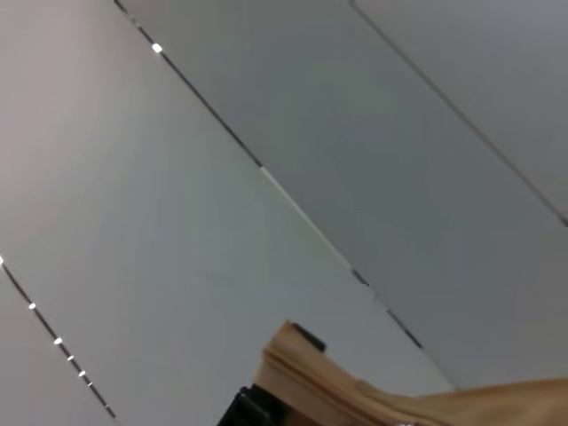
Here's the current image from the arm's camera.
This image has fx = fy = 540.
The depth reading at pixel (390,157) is 25.9 inches.
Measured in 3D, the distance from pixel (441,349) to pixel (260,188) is 14.7 inches.
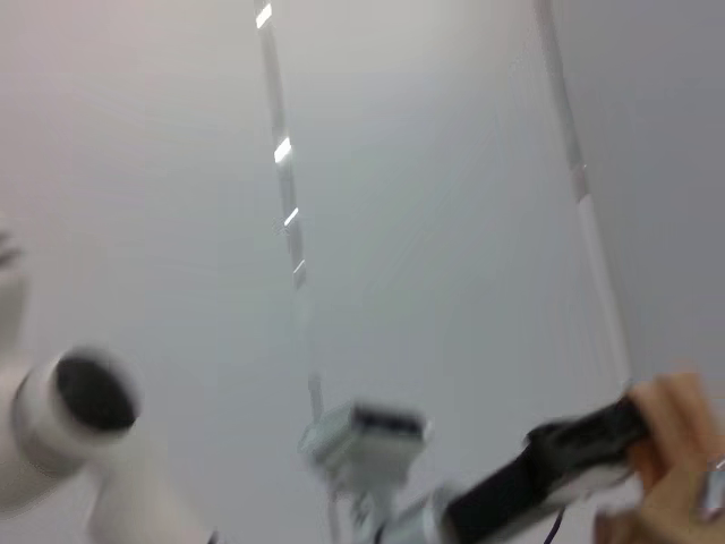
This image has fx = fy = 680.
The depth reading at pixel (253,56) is 36.0 inches.
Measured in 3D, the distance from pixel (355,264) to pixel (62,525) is 17.4 inches.
